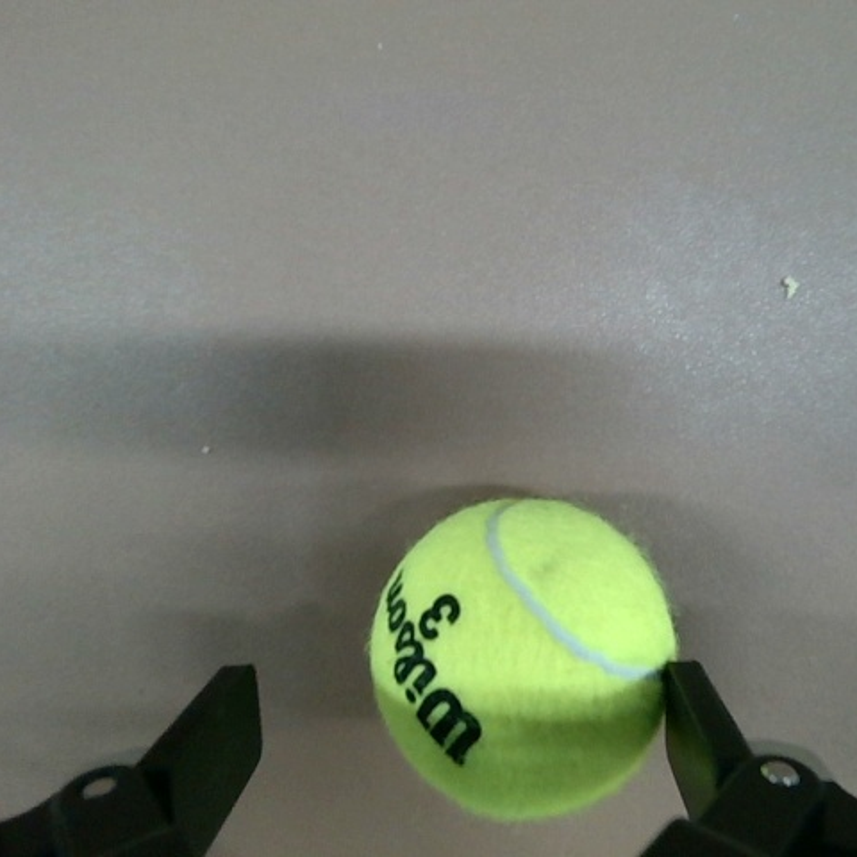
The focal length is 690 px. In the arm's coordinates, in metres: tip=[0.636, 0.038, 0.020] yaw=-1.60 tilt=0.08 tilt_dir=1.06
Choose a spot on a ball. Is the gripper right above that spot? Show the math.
Ball: pixel (522, 647)
Where the gripper would land: (462, 682)
Error right in the picture: about 0.016 m
Error up in the picture: about 0.020 m
Picture right, in the arm's axes = (cos(yaw), sin(yaw)) = (cos(-1.60), sin(-1.60)) = (-0.029, -1.000)
Picture up, in the arm's axes = (-sin(yaw), cos(yaw)) = (1.000, -0.029)
Move = error right * picture right + error up * picture up = 0.016 * (-0.029, -1.000) + 0.020 * (1.000, -0.029) = (0.020, -0.017) m
New position = tip + move = (0.636, 0.038) + (0.020, -0.017) = (0.656, 0.021) m
Length of the move = sqrt(0.020^2 + (-0.017)^2) = 0.026 m
Lined up (within 0.02 m)? 0.026 >= 0.02, so no
